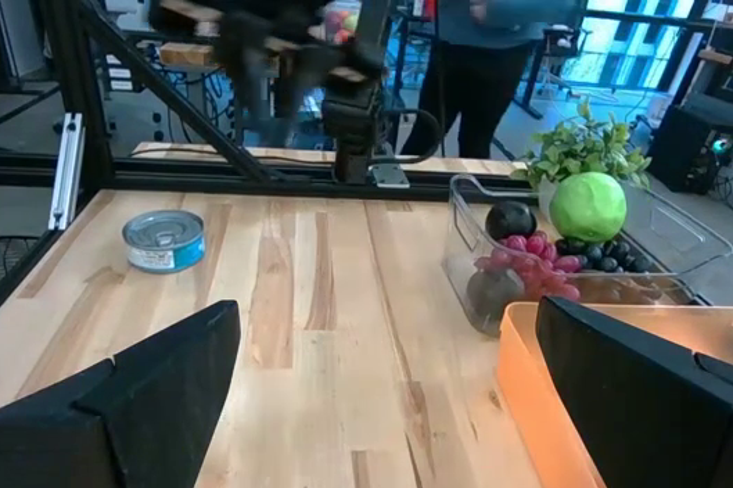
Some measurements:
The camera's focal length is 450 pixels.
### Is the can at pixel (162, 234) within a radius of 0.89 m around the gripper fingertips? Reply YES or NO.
YES

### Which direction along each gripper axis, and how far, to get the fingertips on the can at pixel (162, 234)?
0.223 m to the left; 0.106 m down; 0.368 m forward

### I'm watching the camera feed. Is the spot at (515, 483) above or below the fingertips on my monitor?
below

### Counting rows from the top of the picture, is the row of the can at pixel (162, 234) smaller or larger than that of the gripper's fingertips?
smaller

